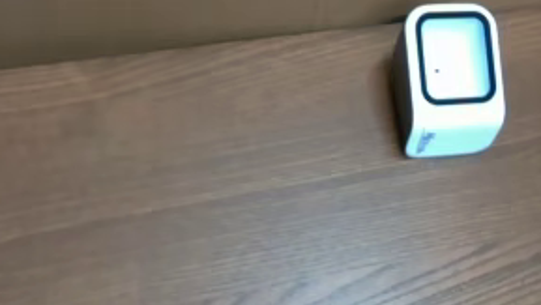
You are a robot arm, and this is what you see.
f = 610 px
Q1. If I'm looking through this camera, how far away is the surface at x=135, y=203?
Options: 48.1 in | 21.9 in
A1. 21.9 in

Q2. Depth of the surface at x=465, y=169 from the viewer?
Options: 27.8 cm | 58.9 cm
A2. 58.9 cm

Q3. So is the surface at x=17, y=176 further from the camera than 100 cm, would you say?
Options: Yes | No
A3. No

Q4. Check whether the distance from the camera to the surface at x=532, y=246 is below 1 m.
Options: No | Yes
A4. Yes

